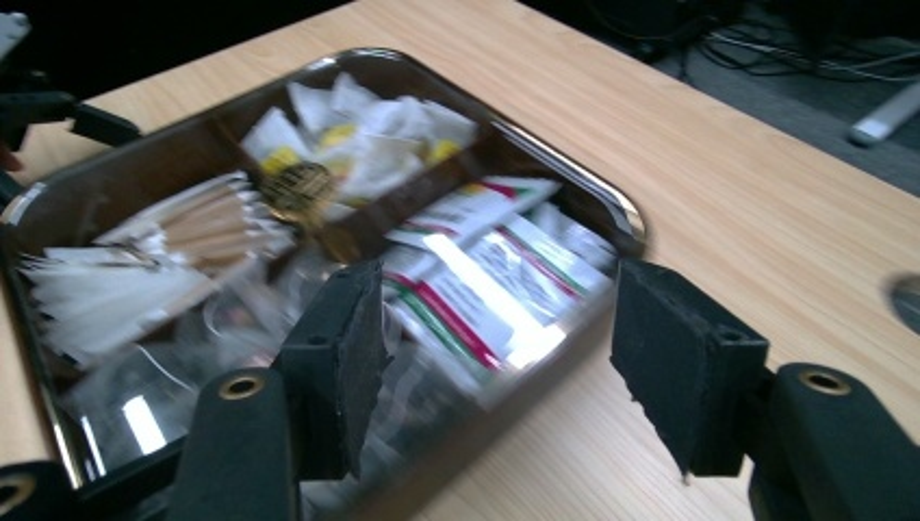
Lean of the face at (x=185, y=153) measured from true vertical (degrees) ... 5
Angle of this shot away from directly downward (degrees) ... 37
